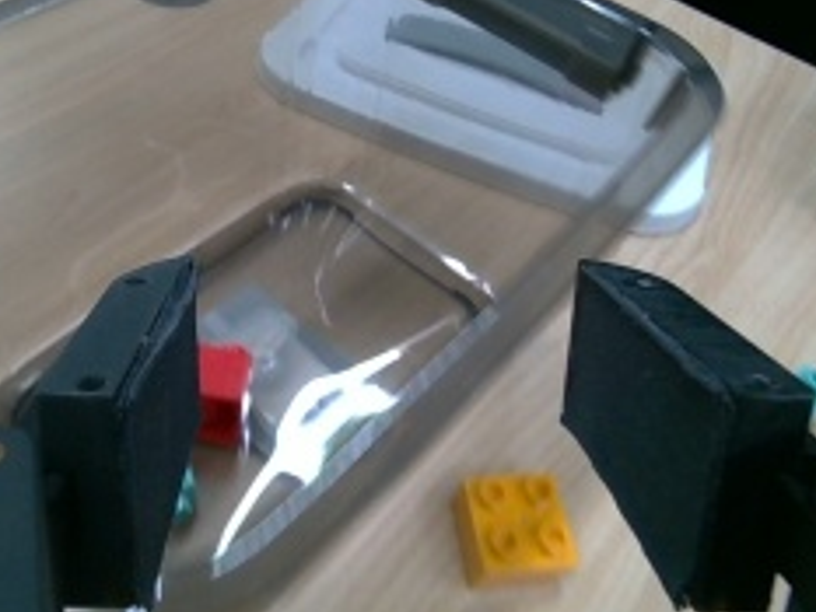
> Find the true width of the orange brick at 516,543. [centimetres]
3.4 cm wide.
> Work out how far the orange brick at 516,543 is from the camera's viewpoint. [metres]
0.238 m from the camera.
